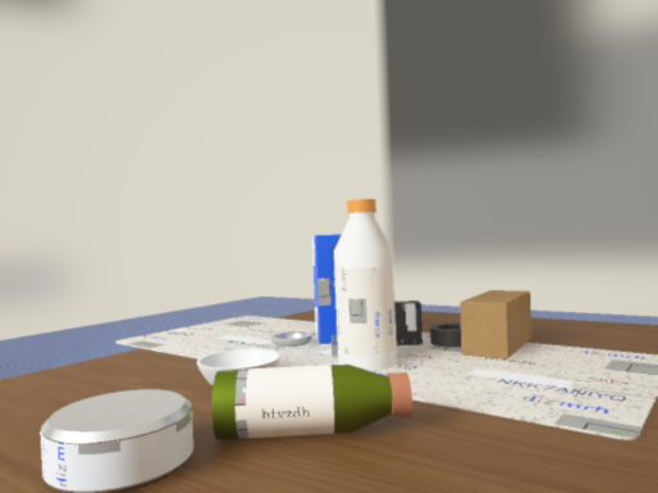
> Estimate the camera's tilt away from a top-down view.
89°.
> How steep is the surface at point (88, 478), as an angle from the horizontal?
90°.
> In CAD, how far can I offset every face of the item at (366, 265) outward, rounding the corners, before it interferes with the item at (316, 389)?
12.6 cm.
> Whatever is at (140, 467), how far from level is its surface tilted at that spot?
90°.
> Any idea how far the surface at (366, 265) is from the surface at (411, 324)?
14.4 cm.
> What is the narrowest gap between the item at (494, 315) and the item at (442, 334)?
0.7 cm.
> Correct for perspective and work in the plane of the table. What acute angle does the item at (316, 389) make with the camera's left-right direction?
3°.
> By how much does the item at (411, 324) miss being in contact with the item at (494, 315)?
5.8 cm.
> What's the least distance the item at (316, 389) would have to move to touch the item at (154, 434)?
1.3 cm.
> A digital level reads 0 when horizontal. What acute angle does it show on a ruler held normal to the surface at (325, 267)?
0°.
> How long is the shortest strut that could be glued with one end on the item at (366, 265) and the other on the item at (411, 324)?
5.2 cm.
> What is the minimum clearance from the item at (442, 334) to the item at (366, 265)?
7.9 cm.
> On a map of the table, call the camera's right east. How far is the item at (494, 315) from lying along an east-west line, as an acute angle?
57°.
